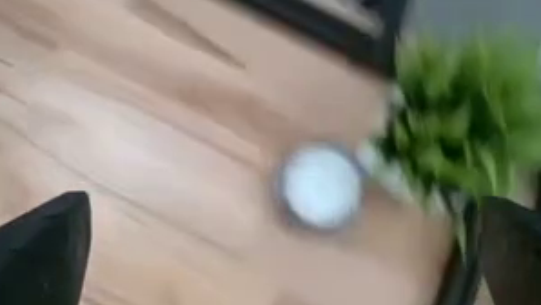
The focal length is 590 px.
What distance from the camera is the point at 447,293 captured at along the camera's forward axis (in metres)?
0.40

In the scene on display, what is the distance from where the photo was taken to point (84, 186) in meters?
0.40

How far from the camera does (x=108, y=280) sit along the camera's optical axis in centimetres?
38.6

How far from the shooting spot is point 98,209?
0.40 metres

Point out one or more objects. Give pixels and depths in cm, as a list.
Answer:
- green plant (476, 117): 31.0 cm

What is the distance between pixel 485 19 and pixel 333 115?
115.2 centimetres

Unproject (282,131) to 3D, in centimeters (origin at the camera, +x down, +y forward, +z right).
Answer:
(-1.6, 43.2, 0.8)

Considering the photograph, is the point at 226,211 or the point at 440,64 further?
the point at 226,211

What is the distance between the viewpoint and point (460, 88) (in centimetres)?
31.2

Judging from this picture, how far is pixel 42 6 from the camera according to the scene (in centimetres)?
42.1

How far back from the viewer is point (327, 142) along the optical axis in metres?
0.43

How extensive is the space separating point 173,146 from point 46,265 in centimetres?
33.5

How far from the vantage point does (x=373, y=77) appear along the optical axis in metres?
0.45

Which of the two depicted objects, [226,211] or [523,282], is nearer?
[523,282]

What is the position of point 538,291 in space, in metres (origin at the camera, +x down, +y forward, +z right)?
(0.021, 0.093, 0.040)

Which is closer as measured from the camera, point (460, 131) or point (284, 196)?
point (460, 131)

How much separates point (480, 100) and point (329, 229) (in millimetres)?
137

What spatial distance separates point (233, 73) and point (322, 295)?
0.555 feet
